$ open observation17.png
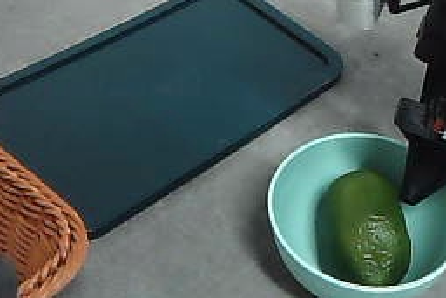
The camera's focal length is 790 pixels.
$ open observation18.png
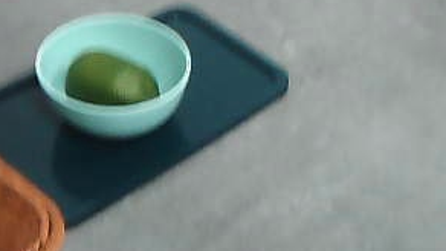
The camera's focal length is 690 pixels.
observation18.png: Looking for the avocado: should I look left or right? left
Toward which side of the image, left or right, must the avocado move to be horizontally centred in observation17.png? left
